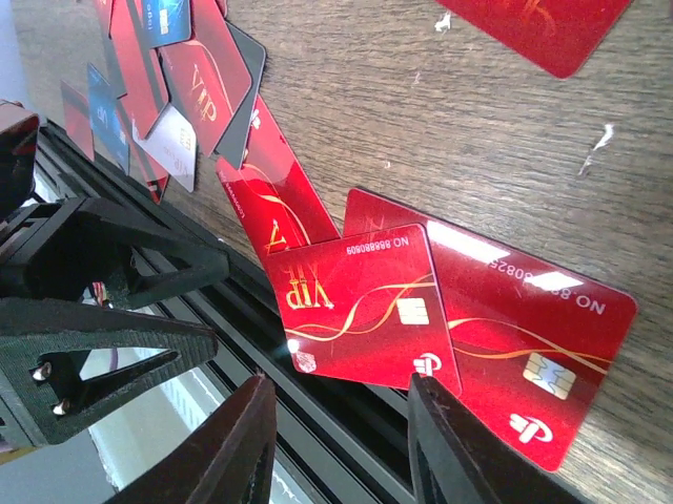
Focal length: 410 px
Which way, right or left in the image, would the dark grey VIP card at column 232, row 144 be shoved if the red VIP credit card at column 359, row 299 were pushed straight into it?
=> left
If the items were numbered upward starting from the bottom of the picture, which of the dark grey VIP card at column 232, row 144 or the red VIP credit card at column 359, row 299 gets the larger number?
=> the dark grey VIP card
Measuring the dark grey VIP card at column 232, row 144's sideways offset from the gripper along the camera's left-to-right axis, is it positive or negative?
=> negative
